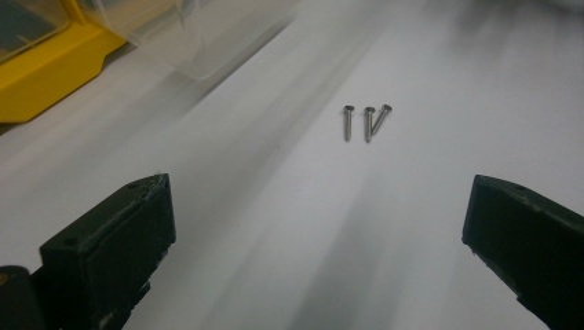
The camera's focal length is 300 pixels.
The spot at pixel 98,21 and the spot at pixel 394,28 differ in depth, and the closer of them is the spot at pixel 98,21.
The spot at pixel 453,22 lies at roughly 0.263 metres from the camera.
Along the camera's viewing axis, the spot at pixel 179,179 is 0.153 metres out.
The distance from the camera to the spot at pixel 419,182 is 0.166 metres.
